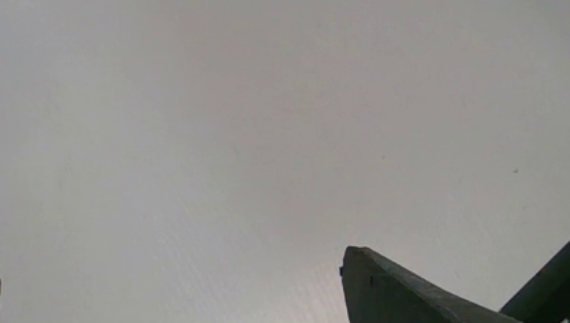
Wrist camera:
direct distance point (328, 240)–point (148, 3) (inches): 6.9
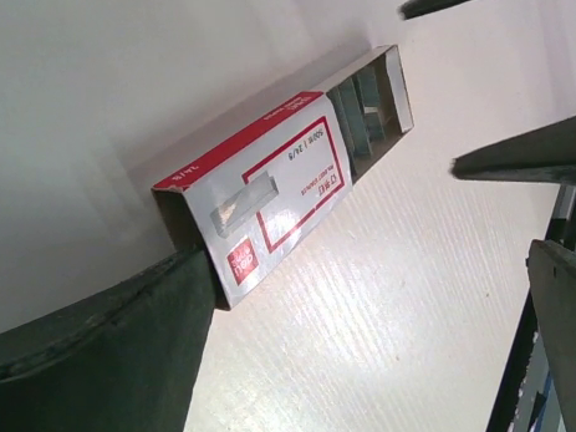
direct distance point (110, 141)–point (108, 202) (inches): 0.6
